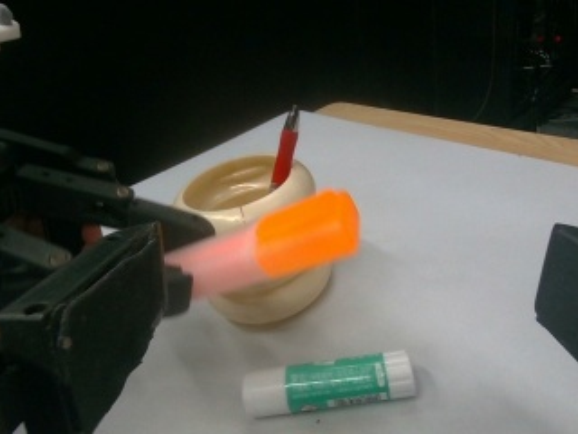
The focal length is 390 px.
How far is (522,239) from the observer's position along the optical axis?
0.299 meters

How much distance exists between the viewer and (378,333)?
26.1 centimetres

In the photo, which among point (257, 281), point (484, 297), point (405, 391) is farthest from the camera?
point (484, 297)

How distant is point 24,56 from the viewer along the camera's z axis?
0.831 meters

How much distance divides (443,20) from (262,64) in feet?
2.324

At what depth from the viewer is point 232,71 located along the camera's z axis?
113.5cm

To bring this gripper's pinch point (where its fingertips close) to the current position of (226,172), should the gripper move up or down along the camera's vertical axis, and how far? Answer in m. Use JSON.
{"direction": "up", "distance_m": 0.042}

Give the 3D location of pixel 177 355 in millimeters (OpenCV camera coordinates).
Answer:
(-80, 100, 289)

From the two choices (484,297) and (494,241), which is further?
(494,241)

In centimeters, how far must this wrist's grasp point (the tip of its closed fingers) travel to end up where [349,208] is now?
2.7

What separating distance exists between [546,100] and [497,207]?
1728mm

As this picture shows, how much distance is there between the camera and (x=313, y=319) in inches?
11.26

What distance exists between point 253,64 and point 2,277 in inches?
44.96

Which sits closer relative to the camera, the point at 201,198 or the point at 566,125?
the point at 201,198

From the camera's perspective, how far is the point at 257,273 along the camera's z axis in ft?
0.487

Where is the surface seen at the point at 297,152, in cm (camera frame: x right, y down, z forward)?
(1.2, -8.8, 53.8)

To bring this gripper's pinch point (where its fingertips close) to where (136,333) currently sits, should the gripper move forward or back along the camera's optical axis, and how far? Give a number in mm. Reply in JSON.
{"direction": "back", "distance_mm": 34}

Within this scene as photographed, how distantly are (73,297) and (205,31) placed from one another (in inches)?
44.60

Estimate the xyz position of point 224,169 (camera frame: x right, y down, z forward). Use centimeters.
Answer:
(-5.0, -3.8, 31.3)

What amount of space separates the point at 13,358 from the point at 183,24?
1.111 meters

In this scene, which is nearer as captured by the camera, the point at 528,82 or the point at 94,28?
the point at 94,28

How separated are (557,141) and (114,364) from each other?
0.521m

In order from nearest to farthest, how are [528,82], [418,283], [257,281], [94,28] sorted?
[257,281]
[418,283]
[94,28]
[528,82]

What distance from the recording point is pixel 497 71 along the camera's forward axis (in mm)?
1376

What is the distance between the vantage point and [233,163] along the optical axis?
1.026 feet

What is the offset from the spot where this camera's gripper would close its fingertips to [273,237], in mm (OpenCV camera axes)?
(-20, 1, 32)

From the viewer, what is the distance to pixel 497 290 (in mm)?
266
